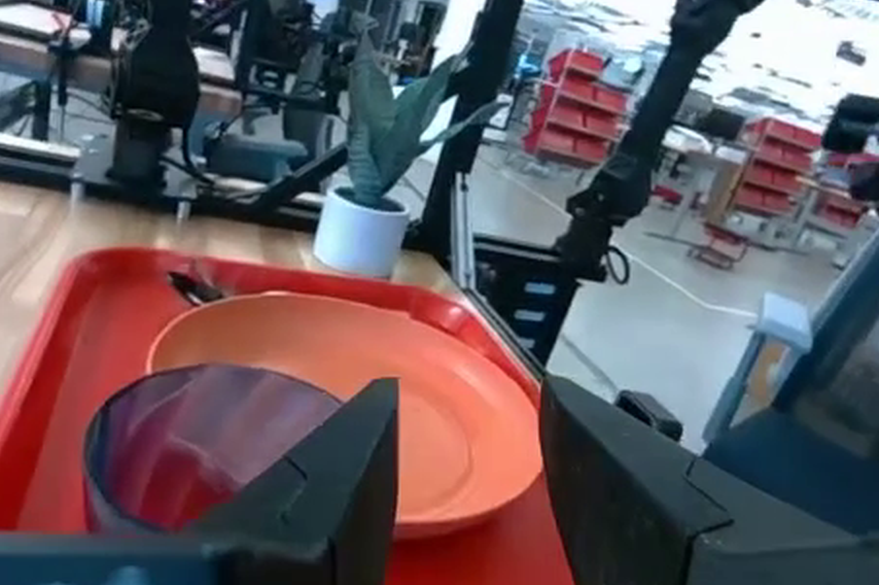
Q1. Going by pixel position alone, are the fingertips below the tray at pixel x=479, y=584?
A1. no

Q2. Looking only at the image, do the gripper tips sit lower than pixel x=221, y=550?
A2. no

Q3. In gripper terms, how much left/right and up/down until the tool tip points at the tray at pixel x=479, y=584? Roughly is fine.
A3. right 0.02 metres / down 0.19 metres

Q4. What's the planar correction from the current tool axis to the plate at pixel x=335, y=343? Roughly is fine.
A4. left 0.08 metres / down 0.15 metres

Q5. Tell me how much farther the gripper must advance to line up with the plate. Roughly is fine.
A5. 0.36 metres

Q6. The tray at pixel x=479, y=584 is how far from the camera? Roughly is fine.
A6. 0.32 metres

